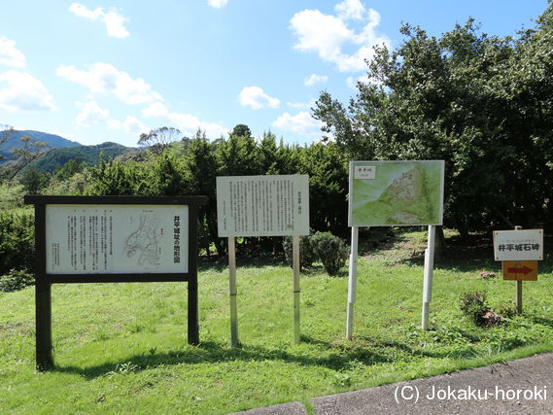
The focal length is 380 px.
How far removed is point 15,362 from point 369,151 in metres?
11.2

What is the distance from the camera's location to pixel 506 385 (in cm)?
347

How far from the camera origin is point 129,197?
170 inches

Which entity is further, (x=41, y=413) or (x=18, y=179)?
(x=18, y=179)

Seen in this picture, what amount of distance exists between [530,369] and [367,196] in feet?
8.22

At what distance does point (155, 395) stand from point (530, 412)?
319 centimetres

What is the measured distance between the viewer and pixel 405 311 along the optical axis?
6.00m

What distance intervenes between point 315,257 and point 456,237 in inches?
284

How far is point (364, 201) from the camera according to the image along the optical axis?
199 inches

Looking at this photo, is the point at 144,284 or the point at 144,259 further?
the point at 144,284

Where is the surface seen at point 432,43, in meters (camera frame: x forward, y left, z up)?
(10.47, -4.27, 4.52)

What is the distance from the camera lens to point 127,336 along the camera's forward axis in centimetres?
537

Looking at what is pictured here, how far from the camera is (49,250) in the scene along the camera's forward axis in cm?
435

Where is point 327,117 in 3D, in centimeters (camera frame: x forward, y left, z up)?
(1358, -181, 325)

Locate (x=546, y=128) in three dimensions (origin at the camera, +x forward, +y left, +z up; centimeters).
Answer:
(993, -698, 204)

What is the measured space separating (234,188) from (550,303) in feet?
17.2

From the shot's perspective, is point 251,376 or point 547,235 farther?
point 547,235

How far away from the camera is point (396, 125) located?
425 inches

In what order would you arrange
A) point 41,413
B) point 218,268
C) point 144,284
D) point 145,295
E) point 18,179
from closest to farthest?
point 41,413
point 145,295
point 144,284
point 218,268
point 18,179

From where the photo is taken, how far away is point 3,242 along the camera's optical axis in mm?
13538

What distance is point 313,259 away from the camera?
1016cm

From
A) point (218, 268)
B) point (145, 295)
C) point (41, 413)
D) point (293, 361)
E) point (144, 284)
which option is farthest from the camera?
point (218, 268)

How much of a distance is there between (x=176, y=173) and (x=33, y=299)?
6.78m
